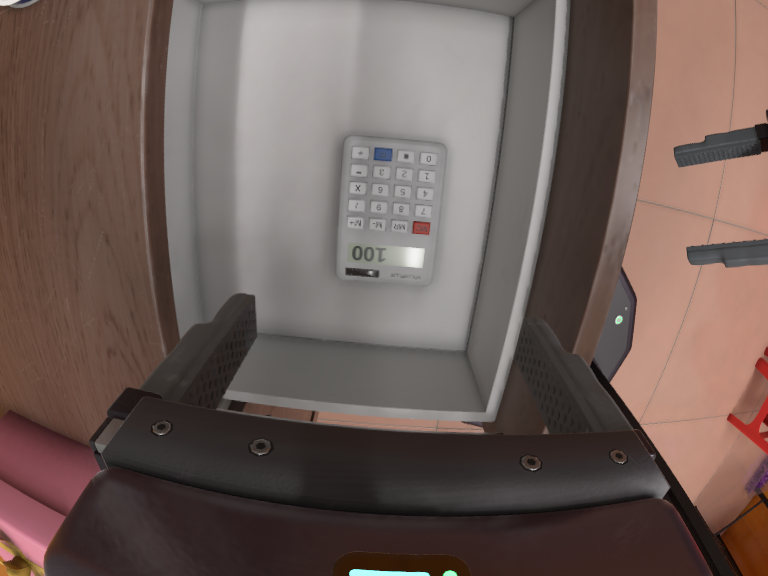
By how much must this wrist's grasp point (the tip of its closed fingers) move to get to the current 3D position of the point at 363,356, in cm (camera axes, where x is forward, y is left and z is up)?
(26.8, 2.4, -5.8)

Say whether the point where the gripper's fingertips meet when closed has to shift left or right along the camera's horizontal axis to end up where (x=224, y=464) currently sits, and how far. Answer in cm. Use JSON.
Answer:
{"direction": "left", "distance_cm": 3.0}

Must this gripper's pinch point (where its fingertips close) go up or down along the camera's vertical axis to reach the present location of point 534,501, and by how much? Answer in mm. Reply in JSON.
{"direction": "down", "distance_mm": 20}

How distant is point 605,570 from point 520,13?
15.97 inches

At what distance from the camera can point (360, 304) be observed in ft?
1.43

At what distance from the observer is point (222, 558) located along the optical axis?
4.3 cm

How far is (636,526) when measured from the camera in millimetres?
50

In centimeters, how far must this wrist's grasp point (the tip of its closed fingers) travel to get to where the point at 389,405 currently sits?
21.4

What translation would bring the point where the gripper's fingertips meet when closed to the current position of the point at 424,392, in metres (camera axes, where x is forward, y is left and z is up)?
(0.216, -0.037, -0.085)

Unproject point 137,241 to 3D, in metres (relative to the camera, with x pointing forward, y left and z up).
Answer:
(0.179, 0.127, 0.024)

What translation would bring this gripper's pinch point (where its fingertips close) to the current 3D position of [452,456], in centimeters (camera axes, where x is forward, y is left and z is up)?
(-9.4, -1.1, -1.5)

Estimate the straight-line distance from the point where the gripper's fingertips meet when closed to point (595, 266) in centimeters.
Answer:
13.0

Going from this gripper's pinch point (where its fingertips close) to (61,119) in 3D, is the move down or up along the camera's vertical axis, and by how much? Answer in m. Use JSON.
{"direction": "up", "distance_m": 0.107}

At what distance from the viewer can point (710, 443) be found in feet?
4.35

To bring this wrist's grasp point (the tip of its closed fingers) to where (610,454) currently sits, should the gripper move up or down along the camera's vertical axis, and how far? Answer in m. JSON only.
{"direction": "down", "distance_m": 0.018}

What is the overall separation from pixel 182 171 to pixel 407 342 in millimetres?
309

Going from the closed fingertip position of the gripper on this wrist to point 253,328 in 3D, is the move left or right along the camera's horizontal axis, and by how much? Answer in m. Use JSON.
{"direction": "left", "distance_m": 0.056}

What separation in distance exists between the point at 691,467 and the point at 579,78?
6.695 feet

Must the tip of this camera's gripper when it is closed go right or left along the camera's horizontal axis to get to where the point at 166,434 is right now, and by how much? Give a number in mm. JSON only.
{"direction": "left", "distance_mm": 43}

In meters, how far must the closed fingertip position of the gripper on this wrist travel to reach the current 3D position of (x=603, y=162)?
0.16
